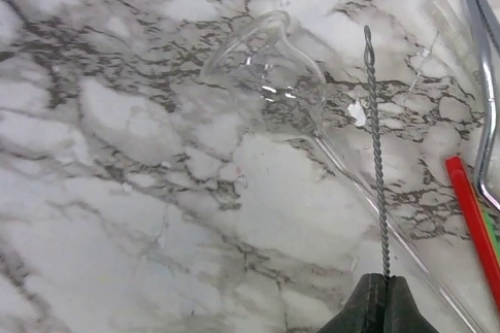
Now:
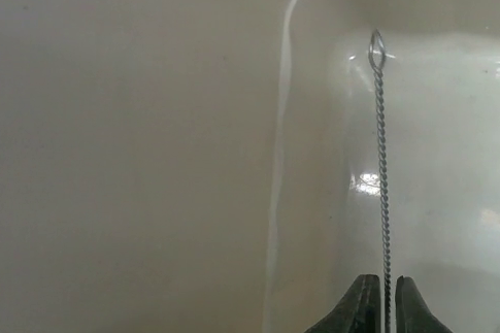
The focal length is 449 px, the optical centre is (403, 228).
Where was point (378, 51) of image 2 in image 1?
out of view
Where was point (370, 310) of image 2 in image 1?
on the gripper
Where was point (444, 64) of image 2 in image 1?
out of view
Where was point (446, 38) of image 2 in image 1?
out of view
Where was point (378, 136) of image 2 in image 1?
out of view
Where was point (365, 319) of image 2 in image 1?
on the gripper
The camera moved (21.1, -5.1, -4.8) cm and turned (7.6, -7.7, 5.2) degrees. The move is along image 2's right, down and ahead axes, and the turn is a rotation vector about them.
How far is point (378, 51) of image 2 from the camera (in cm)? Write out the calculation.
Match in image 1: out of view, so can't triangulate
Depth by eye ≈ 18.3 cm
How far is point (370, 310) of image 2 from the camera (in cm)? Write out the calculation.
Match in image 1: it moves with the camera, so can't triangulate
Depth by eye ≈ 11.0 cm
